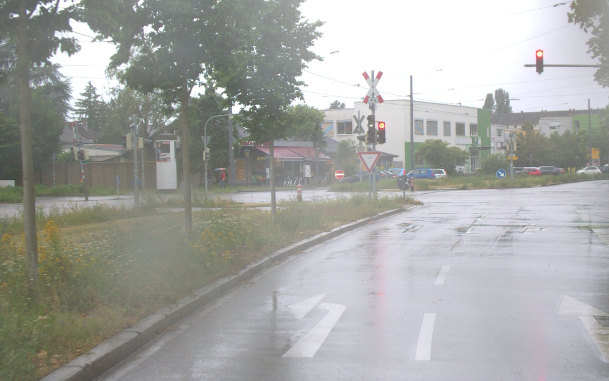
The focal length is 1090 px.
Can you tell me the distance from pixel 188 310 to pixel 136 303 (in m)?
0.82

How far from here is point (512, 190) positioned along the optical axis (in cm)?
6770

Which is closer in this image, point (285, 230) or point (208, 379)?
point (208, 379)

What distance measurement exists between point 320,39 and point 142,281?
13706 millimetres

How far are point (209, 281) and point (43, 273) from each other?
3025 millimetres

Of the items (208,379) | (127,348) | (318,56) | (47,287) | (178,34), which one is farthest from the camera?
(318,56)

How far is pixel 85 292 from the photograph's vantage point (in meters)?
10.7

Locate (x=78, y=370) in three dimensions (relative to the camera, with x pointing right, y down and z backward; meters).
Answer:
(-1.55, 1.27, -7.55)

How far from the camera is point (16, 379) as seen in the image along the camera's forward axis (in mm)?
6626

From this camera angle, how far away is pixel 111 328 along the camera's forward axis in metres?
9.18

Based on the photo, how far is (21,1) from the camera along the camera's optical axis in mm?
10625

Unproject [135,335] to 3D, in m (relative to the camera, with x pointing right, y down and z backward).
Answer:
(-1.42, 1.26, -9.26)

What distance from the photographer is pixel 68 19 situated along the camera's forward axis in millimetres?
10502

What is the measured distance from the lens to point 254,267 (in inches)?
602

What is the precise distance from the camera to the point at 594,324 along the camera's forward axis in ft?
35.1

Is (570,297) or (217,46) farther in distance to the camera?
(217,46)

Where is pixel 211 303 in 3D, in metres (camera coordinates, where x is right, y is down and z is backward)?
(-1.01, 1.28, -12.05)

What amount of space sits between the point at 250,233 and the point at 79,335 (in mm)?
9498

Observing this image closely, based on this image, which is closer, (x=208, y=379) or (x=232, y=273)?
(x=208, y=379)

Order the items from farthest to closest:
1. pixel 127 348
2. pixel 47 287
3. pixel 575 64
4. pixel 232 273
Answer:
pixel 575 64 > pixel 232 273 > pixel 47 287 > pixel 127 348

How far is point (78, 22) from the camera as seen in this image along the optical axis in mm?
10678

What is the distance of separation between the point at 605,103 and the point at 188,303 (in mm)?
32122

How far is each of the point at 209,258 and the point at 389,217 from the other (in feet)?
75.8
